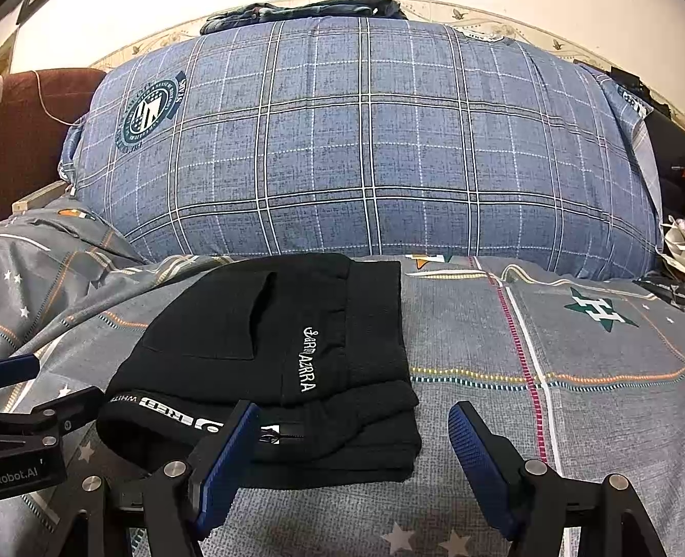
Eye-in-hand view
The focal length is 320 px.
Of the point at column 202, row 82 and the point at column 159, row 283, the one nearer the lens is the point at column 159, row 283.
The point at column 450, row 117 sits 43 centimeters from the camera.
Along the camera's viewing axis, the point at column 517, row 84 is 41 centimeters out.
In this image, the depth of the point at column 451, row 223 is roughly 45 centimeters.
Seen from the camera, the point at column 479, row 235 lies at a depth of 45 centimeters.
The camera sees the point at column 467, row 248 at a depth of 46 centimeters.
